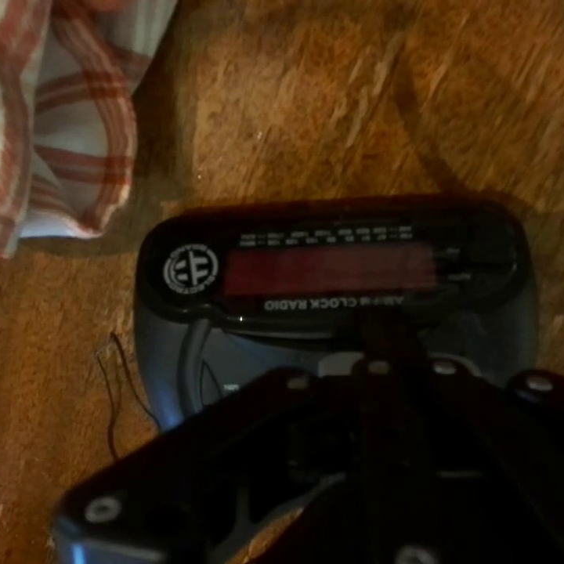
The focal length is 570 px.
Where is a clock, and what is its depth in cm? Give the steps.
Pixel: (330, 271)
Edge pixels: (134, 326), (533, 272)
Span in the image = √((533 - 134)² + (326 - 272)²) = 403 px
Real span ≈ 12.9 cm
Depth = focal length · real span / span in the image = 570 · 12.9 / 403 = 18.2 cm
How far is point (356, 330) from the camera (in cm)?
17.0
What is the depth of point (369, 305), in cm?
16.3
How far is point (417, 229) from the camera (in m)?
0.189
